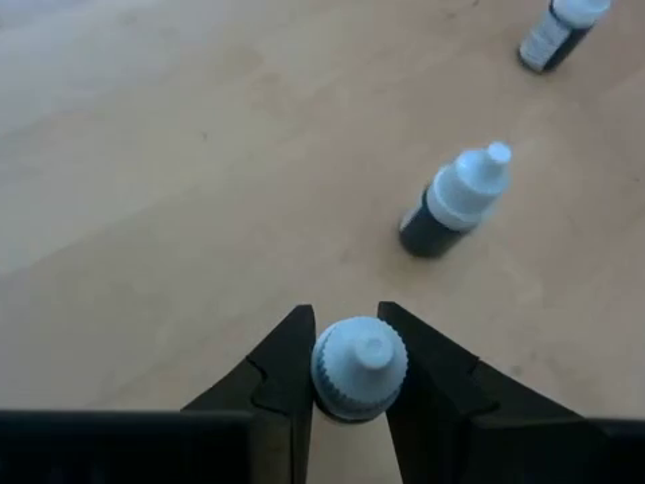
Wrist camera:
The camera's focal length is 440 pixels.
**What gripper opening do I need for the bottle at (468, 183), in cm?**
I'd put it at 1.7 centimeters.

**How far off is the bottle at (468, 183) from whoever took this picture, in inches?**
About 4.3 inches from the camera.

